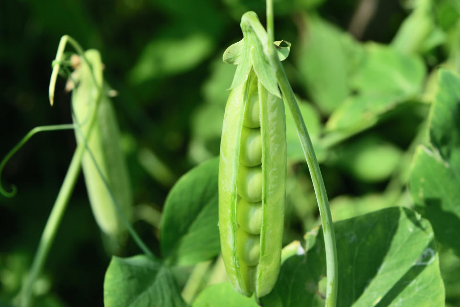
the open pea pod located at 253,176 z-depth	6.9 in
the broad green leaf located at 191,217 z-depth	8.9 in
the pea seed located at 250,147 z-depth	6.7 in
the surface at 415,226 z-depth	7.9 in
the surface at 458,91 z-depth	8.9 in
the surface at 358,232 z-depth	8.0 in
